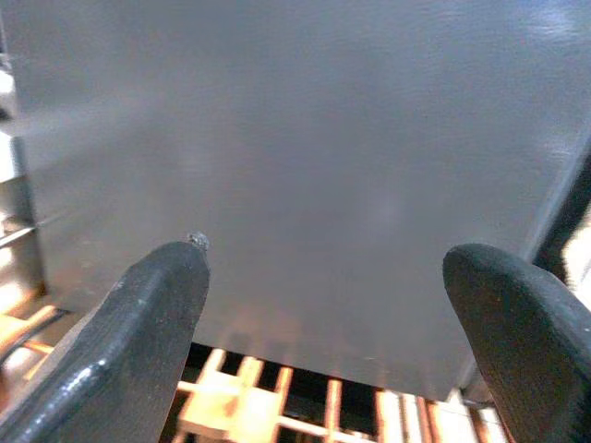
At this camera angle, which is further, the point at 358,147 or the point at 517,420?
the point at 358,147

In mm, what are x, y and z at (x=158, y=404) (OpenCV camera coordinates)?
(-28, 35, 71)

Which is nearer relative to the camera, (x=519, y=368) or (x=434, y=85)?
(x=519, y=368)

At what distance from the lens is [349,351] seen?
0.35 m

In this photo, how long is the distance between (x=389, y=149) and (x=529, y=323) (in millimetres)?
213

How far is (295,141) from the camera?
0.28 metres

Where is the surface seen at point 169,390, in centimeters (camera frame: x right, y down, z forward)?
(-2.7, 3.4, 7.5)

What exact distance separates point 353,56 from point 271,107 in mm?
66

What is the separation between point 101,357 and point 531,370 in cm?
7.3

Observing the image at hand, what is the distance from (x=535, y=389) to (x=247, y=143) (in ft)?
0.82

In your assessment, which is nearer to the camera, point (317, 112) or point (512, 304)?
point (512, 304)

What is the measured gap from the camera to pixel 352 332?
337 mm

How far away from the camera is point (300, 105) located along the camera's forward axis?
266mm

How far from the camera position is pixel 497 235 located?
10.93 inches

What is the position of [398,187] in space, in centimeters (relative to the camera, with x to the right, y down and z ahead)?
(7.1, -2.6, 27.7)

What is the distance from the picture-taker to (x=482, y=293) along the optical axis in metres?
0.08

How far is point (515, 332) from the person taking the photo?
72mm

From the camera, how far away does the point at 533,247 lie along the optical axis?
10.95 inches

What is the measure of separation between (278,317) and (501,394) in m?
0.28

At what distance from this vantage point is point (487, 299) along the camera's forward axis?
3.24 inches

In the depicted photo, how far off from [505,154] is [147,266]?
0.26 meters
